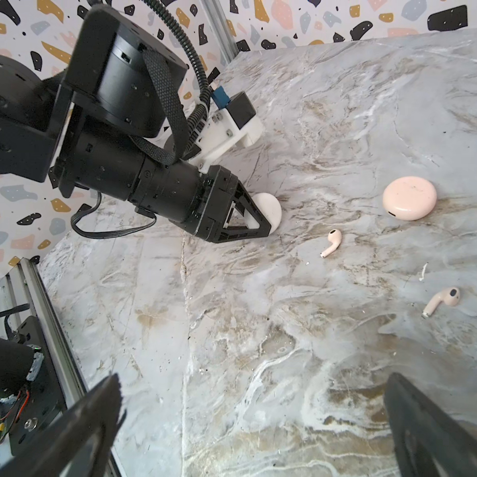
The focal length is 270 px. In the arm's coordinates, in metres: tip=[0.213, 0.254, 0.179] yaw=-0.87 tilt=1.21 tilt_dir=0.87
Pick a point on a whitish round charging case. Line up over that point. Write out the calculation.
Whitish round charging case: at (266, 209)
Where the gripper would land: (334, 436)
Error right in the image ≈ -0.033 m
Error up in the image ≈ 0.215 m
Image right, in the arm's axes = (cos(yaw), sin(yaw)) = (cos(-0.87), sin(-0.87)) = (0.645, -0.764)
Image up, in the arm's axes = (-sin(yaw), cos(yaw)) = (0.764, 0.645)
Move = error right × image right + error up × image up = -0.033 × (0.645, -0.764) + 0.215 × (0.764, 0.645) = (0.143, 0.164) m
New position = tip + move = (0.213, 0.254) + (0.143, 0.164) = (0.356, 0.418) m
Length of the move = √(0.143² + 0.164²) = 0.218 m
Lined up before moving (within 0.02 m)? 0.218 ≥ 0.02, so no
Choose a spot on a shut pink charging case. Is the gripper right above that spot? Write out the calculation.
Shut pink charging case: at (410, 197)
Where the gripper would land: (334, 436)
Error right in the image ≈ 0.118 m
Error up in the image ≈ 0.182 m
Image right, in the arm's axes = (cos(yaw), sin(yaw)) = (cos(-0.87), sin(-0.87)) = (0.645, -0.764)
Image up, in the arm's axes = (-sin(yaw), cos(yaw)) = (0.764, 0.645)
Move = error right × image right + error up × image up = 0.118 × (0.645, -0.764) + 0.182 × (0.764, 0.645) = (0.215, 0.027) m
New position = tip + move = (0.213, 0.254) + (0.215, 0.027) = (0.428, 0.281) m
Length of the move = √(0.215² + 0.027²) = 0.217 m
Lined up (within 0.02 m)? 0.217 ≥ 0.02, so no
